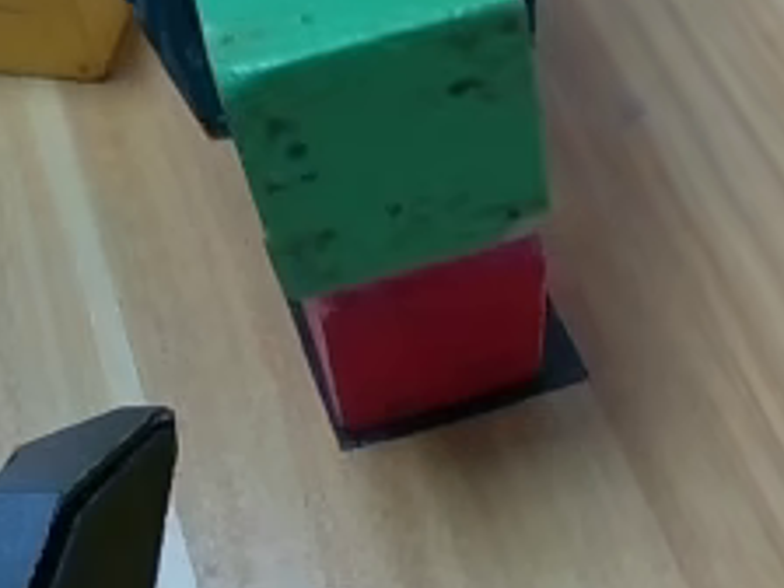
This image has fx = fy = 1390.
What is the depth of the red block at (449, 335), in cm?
24.5
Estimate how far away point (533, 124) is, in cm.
18.6
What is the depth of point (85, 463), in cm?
10.9
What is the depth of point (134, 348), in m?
0.270
